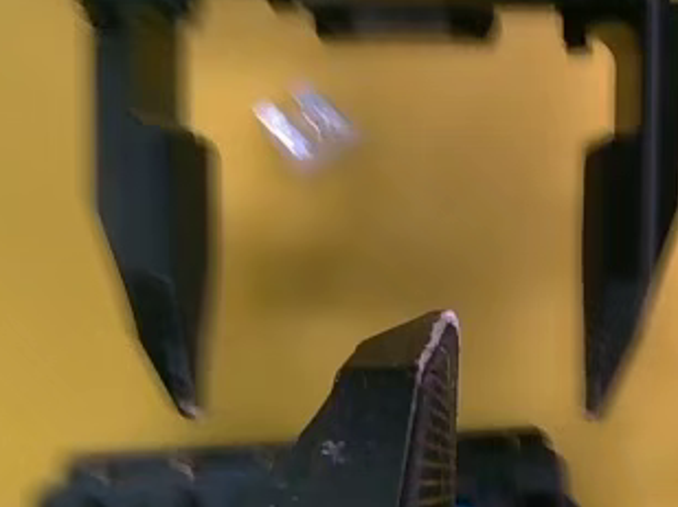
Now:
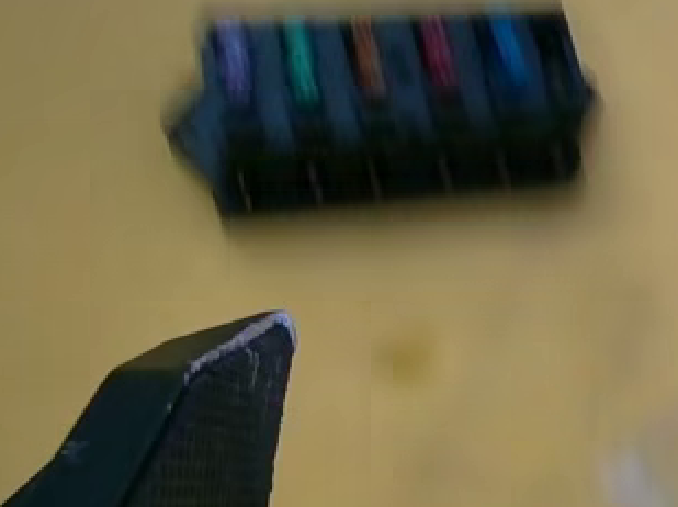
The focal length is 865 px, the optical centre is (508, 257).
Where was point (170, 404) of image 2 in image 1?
on the gripper
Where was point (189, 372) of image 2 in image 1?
on the gripper
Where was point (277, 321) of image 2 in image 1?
on the gripper
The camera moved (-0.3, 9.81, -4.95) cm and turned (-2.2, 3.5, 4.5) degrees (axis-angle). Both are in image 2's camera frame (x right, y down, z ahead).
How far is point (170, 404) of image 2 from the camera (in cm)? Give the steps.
Match in image 1: it moves with the camera, so can't triangulate
Estimated depth ~ 7.1 cm
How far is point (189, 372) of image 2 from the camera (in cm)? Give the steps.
Match in image 1: it moves with the camera, so can't triangulate
Estimated depth ~ 7.5 cm
